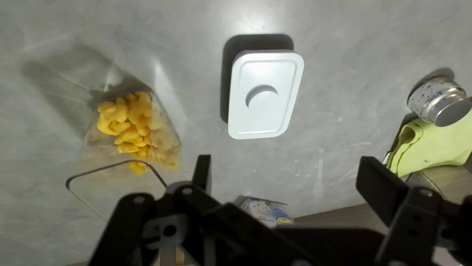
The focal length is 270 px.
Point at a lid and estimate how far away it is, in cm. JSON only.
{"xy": [267, 69], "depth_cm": 38.2}
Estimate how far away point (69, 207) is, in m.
0.561
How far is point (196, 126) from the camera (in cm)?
47.5
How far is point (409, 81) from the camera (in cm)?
48.5
